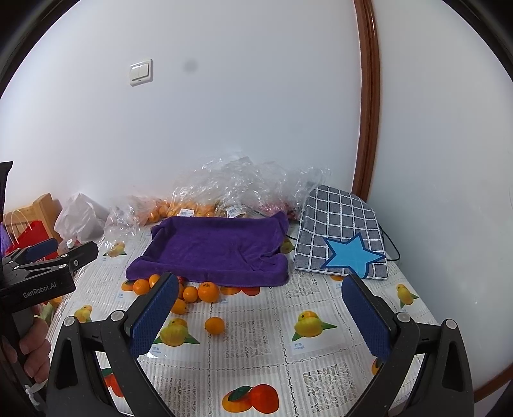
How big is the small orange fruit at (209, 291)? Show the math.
Real size ≈ 4.3 cm
Opposite edges: (197, 289), (219, 294)
Size in pixels = √((219 - 197)² + (294 - 289)²) = 23 px
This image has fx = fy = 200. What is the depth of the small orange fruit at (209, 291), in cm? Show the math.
Depth = focal length · real size / size in pixels = 200 · 4.3 / 23 = 37.4 cm
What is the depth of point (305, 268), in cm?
42.3
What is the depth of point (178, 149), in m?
0.613
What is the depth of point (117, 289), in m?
0.356
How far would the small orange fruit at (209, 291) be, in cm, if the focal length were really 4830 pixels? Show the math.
Depth = focal length · real size / size in pixels = 4830 · 4.3 / 23 = 903.0 cm
